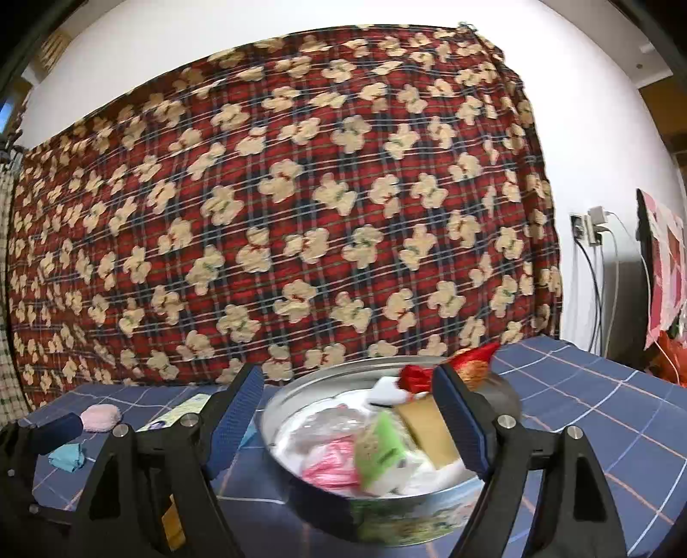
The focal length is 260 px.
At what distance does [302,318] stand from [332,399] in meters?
0.155

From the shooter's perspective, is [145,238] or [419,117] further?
[419,117]

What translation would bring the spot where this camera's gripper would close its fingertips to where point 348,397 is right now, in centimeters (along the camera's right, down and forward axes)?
(0.2, 11.1, 23.5)

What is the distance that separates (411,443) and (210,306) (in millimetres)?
387

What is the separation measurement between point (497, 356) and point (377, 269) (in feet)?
0.989

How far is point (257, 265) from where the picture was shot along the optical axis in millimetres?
426

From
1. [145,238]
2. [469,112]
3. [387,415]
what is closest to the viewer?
[387,415]

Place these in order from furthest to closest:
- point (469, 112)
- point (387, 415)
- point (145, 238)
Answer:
1. point (469, 112)
2. point (145, 238)
3. point (387, 415)

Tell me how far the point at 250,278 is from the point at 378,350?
267 millimetres

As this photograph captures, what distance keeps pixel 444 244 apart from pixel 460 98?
0.378m

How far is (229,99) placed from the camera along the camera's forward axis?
392 mm

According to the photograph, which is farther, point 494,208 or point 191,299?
point 494,208

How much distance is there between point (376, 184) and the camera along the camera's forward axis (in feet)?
1.454

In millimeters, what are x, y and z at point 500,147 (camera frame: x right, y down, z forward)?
(365, -351, 473)

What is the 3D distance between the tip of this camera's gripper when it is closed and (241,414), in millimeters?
59

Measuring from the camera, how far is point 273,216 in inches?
16.48

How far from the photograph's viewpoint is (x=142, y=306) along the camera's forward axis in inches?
15.68

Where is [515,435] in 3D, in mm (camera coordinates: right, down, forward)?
(53, 44, 61)

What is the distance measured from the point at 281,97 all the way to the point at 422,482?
0.639 meters

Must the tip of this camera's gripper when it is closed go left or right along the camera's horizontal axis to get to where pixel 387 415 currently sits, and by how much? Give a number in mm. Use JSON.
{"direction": "right", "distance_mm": 36}

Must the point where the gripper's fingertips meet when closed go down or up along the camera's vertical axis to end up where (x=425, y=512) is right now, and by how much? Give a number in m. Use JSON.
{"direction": "down", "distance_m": 0.100}

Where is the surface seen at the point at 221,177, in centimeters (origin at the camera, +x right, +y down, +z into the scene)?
(-22.1, -20.8, 39.4)

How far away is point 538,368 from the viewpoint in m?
0.367

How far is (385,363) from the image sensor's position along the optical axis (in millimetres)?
383

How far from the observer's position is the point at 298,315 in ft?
1.478

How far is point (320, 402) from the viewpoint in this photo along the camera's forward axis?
34.9 cm

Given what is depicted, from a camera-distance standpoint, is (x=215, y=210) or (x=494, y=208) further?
(x=494, y=208)
